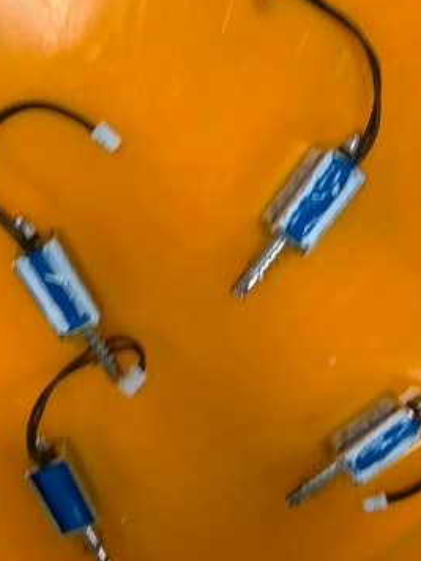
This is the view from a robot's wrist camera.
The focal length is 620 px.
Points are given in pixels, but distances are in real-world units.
Query: Give an estimate of the distance between point (x=402, y=443) and point (x=376, y=148). Round it. Spell it out.
Result: Ten centimetres
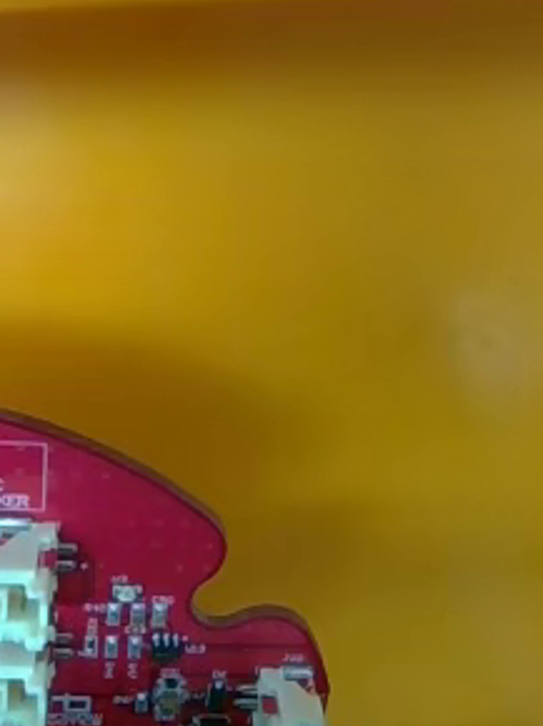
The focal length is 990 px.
Query: Give an estimate of the distance between point (x=58, y=662) and point (x=271, y=31). Round it. Spell it out.
Result: Seven centimetres
